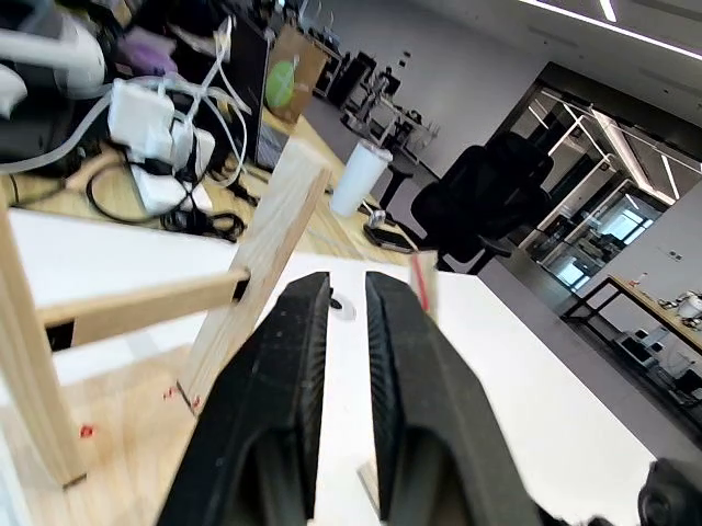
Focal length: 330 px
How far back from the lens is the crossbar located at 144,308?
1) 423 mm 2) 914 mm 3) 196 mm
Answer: 3) 196 mm
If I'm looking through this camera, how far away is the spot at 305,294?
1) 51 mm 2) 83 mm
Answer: 2) 83 mm
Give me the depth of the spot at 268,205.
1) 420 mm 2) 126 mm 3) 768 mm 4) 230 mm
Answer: 4) 230 mm
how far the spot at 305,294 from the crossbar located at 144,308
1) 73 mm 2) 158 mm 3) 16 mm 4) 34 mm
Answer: 2) 158 mm
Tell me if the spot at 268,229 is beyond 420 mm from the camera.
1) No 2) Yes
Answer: 1) No
